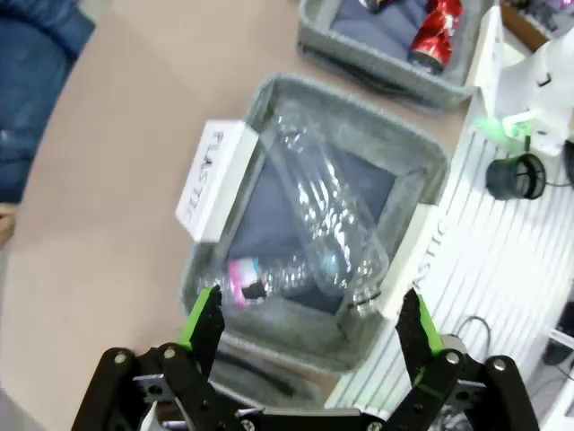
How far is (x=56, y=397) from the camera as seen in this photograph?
1.459 ft

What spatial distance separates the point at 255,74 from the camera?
16.23 inches

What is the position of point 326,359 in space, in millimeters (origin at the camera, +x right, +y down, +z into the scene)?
(45, 162, 353)

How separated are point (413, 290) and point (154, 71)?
1.484 ft

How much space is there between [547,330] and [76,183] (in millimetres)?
975

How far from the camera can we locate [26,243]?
43.5 centimetres

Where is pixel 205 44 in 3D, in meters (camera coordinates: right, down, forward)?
(-0.117, -0.253, 0.413)

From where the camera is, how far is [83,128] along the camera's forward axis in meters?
0.425

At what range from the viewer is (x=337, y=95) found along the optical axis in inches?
12.29

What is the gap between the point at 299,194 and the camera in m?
0.354

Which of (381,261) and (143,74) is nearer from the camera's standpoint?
(381,261)

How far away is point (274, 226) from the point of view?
1.345ft

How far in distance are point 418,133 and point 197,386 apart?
12.44 inches

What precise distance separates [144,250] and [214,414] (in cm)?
39.9

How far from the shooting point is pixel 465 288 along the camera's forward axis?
1.799 ft

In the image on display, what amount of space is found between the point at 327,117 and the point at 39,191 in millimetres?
473

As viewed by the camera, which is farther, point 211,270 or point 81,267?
point 81,267

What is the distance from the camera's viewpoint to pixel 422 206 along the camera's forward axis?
0.339 meters

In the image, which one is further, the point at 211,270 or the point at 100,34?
the point at 100,34

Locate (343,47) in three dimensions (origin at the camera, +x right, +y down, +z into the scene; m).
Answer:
(0.062, -0.191, 0.321)

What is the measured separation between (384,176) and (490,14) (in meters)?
0.265
